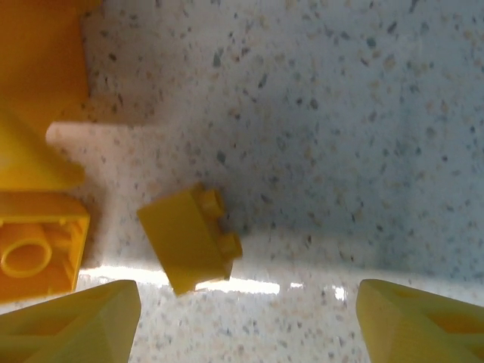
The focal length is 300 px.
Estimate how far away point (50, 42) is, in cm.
7.9
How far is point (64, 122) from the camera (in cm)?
10.3
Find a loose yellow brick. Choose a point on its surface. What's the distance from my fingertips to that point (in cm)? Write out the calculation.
Where the fingertips would meet: pixel (247, 294), depth: about 9.3 cm
Loose yellow brick: pixel (190, 238), depth: about 9.2 cm
Forward = object depth - fingertip depth = 9.2 - 9.3 = -0.1 cm
Right of the fingertips: about -1.8 cm
Down from the fingertips: about -1.8 cm
Total distance = sqrt(forward^2 + right^2 + down^2) = sqrt((-0.1)^2 + (-1.8)^2 + (-1.8)^2) = 2.5 cm
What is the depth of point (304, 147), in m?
0.098
